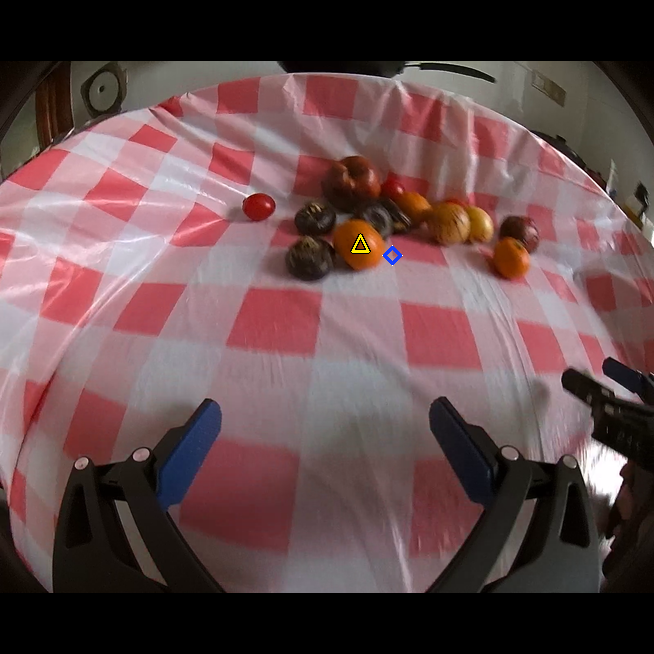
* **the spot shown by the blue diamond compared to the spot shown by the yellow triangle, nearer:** the spot shown by the yellow triangle
